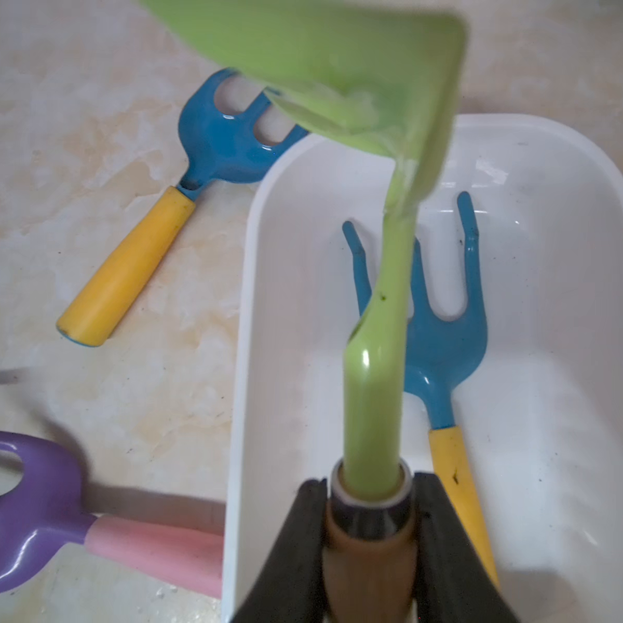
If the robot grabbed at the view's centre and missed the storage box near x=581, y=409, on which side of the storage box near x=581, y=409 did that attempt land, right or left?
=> Left
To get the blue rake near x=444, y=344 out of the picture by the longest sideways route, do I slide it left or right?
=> Left
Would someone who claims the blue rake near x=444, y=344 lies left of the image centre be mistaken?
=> Yes
